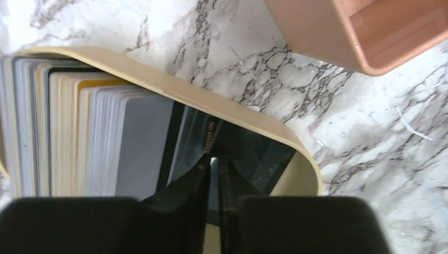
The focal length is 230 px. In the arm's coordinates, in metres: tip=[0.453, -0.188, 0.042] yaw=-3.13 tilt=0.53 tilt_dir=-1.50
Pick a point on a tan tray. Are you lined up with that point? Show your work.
Tan tray: pixel (299, 182)
Where the gripper would land: (217, 143)
Error right in the image ≈ 0.057 m
Error up in the image ≈ -0.017 m
Image right, in the arm's axes = (cos(yaw), sin(yaw)) = (cos(-3.13), sin(-3.13)) = (-1.000, -0.012)
Image up, in the arm's axes = (-sin(yaw), cos(yaw)) = (0.012, -1.000)
Move = error right × image right + error up × image up = 0.057 × (-1.000, -0.012) + (-0.017) × (0.012, -1.000) = (-0.057, 0.016) m
New position = tip + move = (0.453, -0.188) + (-0.057, 0.016) = (0.396, -0.172) m
Distance to move = √((-0.057)² + 0.016²) = 0.059 m
Lined up (within 0.02 m)? 0.059 ≥ 0.02, so no
